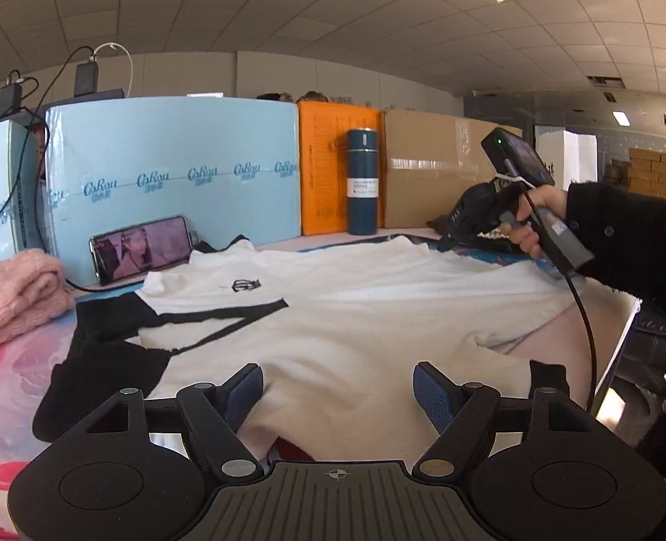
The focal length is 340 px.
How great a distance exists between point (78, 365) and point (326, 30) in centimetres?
428.5

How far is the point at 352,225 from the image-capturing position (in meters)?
0.72

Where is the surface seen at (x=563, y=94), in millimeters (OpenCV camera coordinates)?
(3900, -3080, 4183)

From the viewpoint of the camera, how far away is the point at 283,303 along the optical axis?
0.31 meters

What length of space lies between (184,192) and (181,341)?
0.35 m

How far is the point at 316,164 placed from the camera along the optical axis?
693 millimetres

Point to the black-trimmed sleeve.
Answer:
(108, 338)

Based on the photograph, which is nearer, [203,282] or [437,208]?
[203,282]

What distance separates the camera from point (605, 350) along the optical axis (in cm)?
20.9

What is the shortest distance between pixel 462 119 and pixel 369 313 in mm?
702

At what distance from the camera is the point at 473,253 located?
0.49m

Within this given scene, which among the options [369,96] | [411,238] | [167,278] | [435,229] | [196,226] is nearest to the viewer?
[167,278]

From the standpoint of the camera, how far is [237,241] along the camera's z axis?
525 mm

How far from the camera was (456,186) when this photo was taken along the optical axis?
31.01 inches

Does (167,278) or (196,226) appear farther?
(196,226)

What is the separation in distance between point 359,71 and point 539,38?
9.339ft

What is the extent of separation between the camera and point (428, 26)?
9.936ft

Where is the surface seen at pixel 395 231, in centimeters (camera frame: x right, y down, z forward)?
(13.9, -8.7, 74.1)
